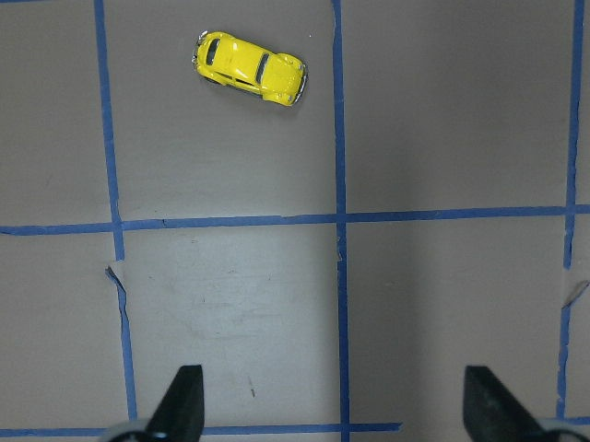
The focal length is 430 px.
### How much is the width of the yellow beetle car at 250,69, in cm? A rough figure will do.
I'd say 4 centimeters.

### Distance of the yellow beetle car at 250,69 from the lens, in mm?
The yellow beetle car at 250,69 sits about 414 millimeters away.

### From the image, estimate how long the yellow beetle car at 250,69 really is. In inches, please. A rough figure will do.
Maybe 4 inches.

